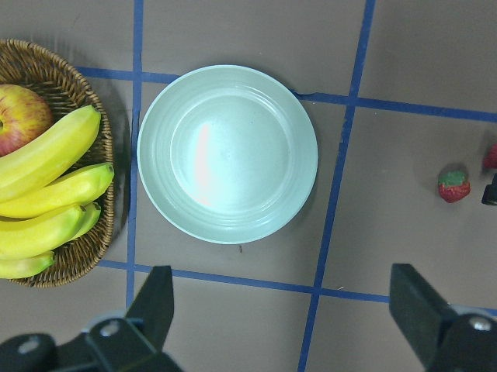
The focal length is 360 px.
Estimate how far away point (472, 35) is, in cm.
37.3
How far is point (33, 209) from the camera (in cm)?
37.9
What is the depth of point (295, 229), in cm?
44.2
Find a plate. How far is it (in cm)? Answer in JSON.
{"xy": [227, 151], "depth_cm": 41.4}
